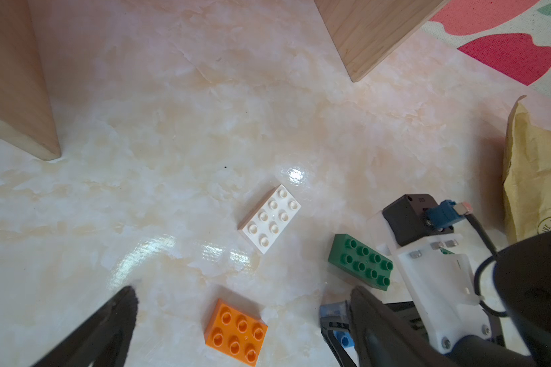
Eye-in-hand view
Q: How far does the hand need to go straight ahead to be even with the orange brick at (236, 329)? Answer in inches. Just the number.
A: 2.1
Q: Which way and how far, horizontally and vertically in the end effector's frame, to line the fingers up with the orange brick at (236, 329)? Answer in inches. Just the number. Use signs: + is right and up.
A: -0.3, -4.6
